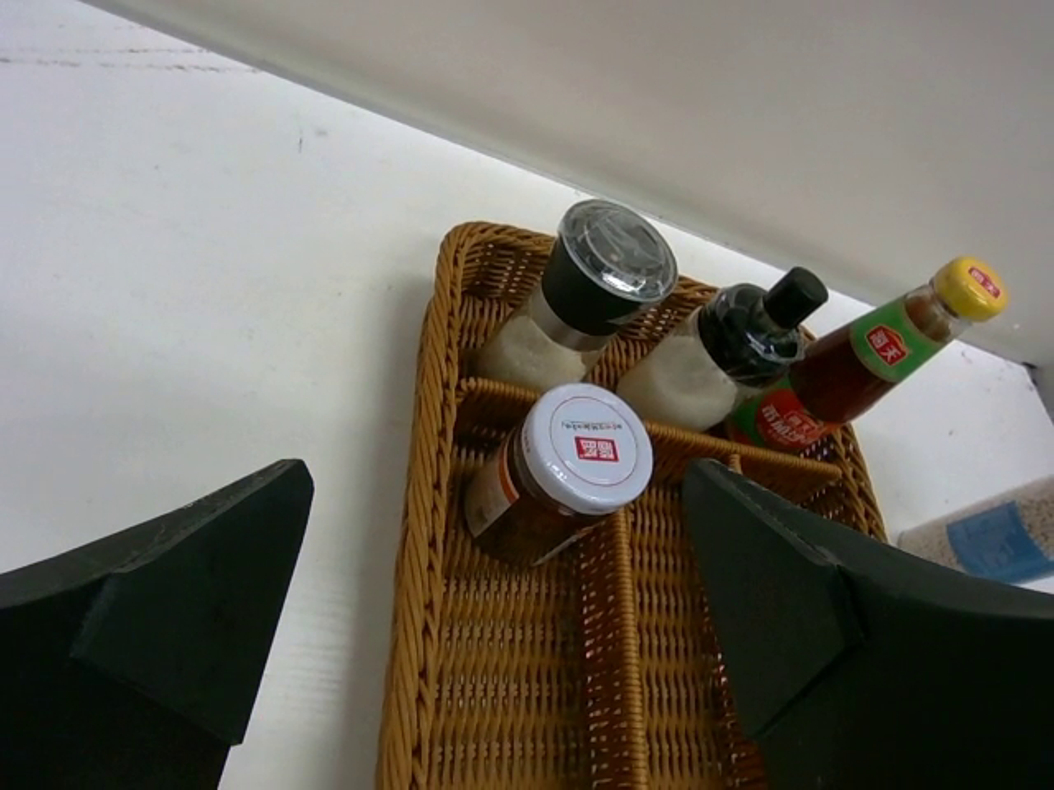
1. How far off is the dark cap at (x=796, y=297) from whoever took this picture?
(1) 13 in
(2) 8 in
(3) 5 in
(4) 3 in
(1) 13 in
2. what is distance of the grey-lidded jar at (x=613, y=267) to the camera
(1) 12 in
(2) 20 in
(1) 12 in
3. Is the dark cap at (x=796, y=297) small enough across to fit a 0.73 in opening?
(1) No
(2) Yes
(1) No
